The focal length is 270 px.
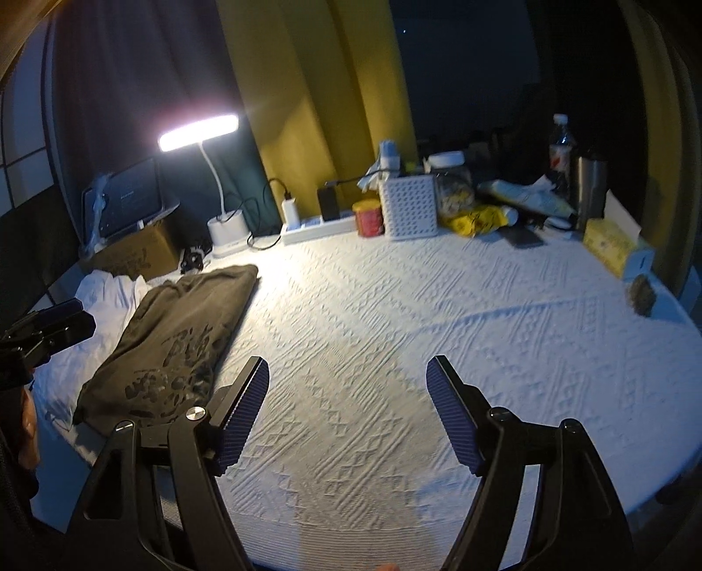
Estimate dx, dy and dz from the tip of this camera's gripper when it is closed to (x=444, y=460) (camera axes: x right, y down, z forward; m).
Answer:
(0.074, 0.100, 0.041)

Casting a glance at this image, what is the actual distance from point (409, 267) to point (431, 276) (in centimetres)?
4.4

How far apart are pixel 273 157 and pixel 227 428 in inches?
22.08

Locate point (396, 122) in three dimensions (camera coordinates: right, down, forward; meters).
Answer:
(0.087, -0.297, 0.422)

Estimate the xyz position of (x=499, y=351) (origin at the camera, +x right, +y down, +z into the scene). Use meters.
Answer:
(0.156, 0.067, 0.243)

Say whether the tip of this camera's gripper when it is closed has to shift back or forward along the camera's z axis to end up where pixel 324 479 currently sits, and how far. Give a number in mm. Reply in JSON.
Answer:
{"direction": "forward", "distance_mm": 47}

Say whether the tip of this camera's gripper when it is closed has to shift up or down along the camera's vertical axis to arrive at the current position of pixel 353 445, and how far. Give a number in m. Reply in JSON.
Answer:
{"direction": "down", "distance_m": 0.097}

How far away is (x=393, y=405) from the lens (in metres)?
0.225

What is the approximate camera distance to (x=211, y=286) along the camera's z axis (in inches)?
16.82

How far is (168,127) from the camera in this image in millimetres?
427

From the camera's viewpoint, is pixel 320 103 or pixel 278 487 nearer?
pixel 278 487

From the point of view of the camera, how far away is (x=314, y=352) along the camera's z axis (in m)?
0.300

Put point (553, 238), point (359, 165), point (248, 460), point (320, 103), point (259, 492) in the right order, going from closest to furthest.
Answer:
point (259, 492)
point (248, 460)
point (553, 238)
point (320, 103)
point (359, 165)

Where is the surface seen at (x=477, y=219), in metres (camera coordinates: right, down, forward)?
(0.224, -0.116, 0.424)

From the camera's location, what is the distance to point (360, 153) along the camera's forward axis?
20.74 inches

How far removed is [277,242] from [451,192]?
0.378m

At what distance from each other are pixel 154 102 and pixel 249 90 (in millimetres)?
245

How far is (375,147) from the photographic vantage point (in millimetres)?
482

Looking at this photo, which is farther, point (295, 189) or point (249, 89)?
point (295, 189)

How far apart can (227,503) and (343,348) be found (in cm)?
20.6

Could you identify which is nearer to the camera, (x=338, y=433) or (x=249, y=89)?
(x=338, y=433)

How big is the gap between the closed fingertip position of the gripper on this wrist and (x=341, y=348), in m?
0.172

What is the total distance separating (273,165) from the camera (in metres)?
0.528

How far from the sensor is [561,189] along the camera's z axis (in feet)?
1.354

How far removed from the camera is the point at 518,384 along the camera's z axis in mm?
205

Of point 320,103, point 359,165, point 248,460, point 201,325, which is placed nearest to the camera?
point 248,460

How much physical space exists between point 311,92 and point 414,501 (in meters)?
0.594
